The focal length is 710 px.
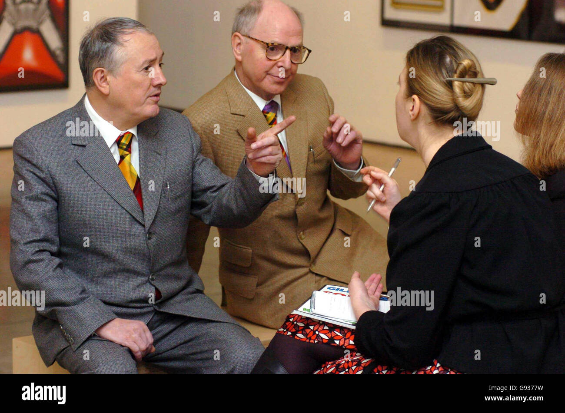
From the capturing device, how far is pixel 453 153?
6.27ft

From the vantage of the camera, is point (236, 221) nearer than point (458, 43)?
No

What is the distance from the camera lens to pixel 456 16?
6520 millimetres

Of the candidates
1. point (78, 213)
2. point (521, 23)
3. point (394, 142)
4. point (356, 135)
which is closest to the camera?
point (78, 213)

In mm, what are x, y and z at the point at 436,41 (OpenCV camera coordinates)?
(447, -482, 2057)

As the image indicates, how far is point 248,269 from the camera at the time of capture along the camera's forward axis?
290 cm

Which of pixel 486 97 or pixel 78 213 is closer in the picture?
pixel 78 213

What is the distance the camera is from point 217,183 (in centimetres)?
258

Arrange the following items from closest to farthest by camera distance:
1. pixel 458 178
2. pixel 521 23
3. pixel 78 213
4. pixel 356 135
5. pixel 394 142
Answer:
1. pixel 458 178
2. pixel 78 213
3. pixel 356 135
4. pixel 521 23
5. pixel 394 142

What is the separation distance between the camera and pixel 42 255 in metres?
2.23

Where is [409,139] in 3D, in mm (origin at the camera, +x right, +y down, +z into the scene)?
(382, -203, 2133)

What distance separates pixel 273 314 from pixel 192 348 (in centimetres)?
51

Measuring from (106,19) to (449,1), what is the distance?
4.82 meters

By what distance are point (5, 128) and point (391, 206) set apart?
17.0ft

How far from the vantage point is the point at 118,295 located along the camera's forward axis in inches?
92.7

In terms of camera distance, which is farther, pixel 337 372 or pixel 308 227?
pixel 308 227

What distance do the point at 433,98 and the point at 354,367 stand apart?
788 millimetres

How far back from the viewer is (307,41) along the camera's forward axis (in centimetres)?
780

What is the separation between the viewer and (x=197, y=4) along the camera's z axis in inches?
354

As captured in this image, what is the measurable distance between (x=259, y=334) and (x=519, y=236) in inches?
51.0

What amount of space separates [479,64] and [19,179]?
147 centimetres

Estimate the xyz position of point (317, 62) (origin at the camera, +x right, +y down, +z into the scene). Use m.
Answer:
(0.38, -1.58, 7.73)

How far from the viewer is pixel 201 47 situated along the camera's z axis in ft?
29.7
